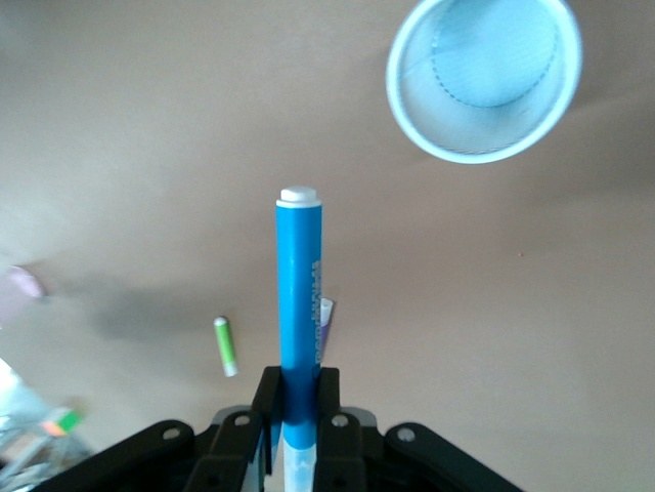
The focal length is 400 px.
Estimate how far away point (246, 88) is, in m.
0.364
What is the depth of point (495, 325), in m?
0.395
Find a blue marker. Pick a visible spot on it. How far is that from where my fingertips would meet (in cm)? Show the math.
Where the fingertips would meet: pixel (303, 392), depth ≈ 16.4 cm
Blue marker: pixel (299, 207), depth ≈ 13.1 cm
Ahead = object depth − fingertip depth = 13.1 − 16.4 = -3.3 cm
Right of the fingertips ≈ 0.1 cm
Down from the fingertips ≈ -7.3 cm
Total distance = √(ahead² + right² + down²) = √((-3.3)² + 0.1² + (-7.3)²) = 8.0 cm
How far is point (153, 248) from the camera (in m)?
0.572
